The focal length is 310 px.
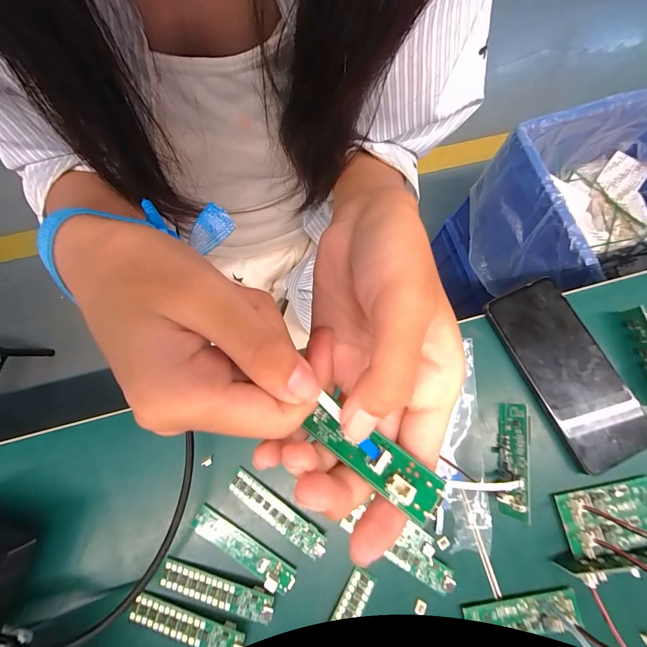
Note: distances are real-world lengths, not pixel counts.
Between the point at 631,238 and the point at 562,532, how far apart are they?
69.8 cm

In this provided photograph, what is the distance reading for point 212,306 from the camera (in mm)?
100

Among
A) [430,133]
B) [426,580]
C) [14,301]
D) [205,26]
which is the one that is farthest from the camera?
[14,301]

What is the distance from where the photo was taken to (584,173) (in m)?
0.678

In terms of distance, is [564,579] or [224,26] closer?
[224,26]

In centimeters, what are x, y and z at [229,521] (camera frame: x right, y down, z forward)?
(-7.1, 15.0, 23.3)

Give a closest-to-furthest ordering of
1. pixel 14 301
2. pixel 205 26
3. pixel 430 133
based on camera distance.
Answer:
1. pixel 205 26
2. pixel 430 133
3. pixel 14 301

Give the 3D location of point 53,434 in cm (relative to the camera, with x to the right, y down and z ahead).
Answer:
(-22.2, 9.1, 25.2)

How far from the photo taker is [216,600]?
0.215 meters

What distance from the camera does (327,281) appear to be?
0.142m

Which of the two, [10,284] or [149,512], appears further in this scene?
[10,284]

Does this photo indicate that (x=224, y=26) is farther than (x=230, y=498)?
No

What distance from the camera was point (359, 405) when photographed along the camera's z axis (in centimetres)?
10.6

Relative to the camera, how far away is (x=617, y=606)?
0.223 metres

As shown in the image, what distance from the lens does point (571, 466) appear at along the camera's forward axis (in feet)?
0.808

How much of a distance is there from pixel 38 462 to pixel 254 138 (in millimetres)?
309

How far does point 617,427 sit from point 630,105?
61.1cm

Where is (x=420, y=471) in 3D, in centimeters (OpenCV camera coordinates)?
(3.6, 5.4, 11.3)

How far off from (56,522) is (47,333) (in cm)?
93.1

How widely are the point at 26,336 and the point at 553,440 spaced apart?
123.2cm

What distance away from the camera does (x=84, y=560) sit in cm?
22.5

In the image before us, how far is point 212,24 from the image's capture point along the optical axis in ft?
0.591

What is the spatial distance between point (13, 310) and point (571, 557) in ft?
4.364
